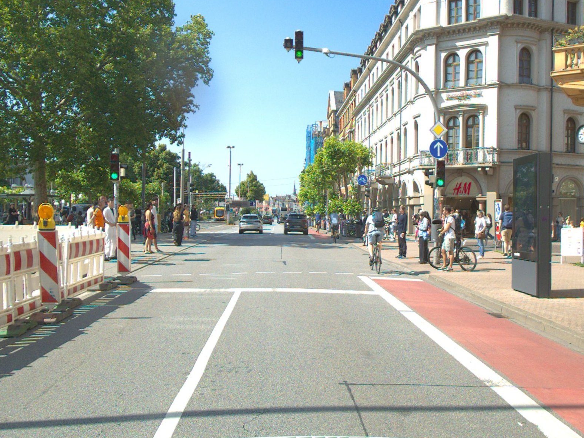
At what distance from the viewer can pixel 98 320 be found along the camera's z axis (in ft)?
28.1

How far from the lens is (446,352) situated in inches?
268

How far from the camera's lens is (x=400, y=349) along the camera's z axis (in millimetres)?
6880

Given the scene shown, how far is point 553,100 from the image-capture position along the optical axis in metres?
37.8

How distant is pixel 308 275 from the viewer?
1446 cm

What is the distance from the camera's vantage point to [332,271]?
15.5 m

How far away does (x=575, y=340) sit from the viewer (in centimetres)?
782

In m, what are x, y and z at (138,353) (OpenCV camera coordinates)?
(-1.69, 1.40, 6.61)

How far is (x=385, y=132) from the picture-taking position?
5207cm

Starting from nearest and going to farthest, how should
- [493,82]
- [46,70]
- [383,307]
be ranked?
[383,307] < [46,70] < [493,82]

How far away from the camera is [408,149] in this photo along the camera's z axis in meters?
42.8

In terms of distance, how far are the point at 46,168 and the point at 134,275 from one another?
27219mm

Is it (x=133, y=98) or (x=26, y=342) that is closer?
(x=26, y=342)

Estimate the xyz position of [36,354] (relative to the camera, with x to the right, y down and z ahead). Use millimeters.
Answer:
(-2815, 1428, 6642)

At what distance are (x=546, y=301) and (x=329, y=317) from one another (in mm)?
4204

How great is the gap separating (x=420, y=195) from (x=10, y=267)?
114ft

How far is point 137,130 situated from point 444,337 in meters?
27.2

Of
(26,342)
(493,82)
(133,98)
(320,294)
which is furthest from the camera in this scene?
(493,82)

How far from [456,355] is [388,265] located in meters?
12.1

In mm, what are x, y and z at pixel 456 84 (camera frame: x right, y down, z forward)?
(10674, -8336, 38873)

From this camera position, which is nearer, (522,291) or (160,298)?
(160,298)

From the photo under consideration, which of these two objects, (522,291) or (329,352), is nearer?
(329,352)

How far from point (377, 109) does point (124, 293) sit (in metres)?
48.7
